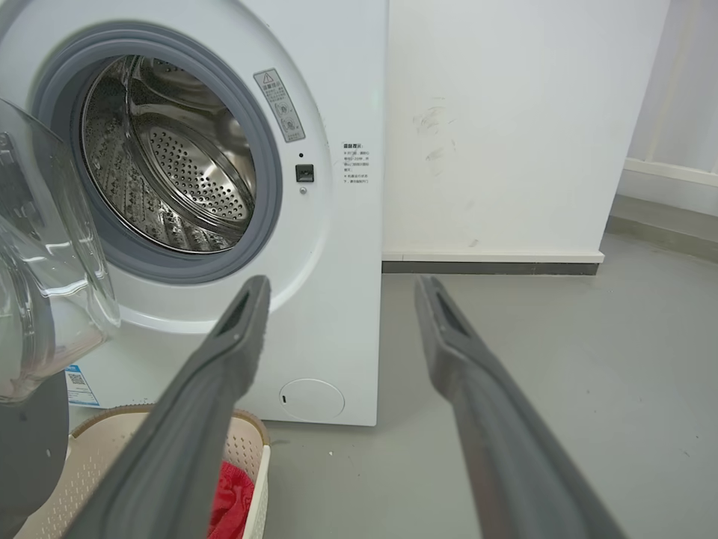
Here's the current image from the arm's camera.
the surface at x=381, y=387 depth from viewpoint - 783 millimeters
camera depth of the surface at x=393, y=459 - 647 millimeters
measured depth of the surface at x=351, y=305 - 532 millimeters
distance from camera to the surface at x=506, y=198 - 1055 millimeters
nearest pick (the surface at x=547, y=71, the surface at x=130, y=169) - the surface at x=130, y=169
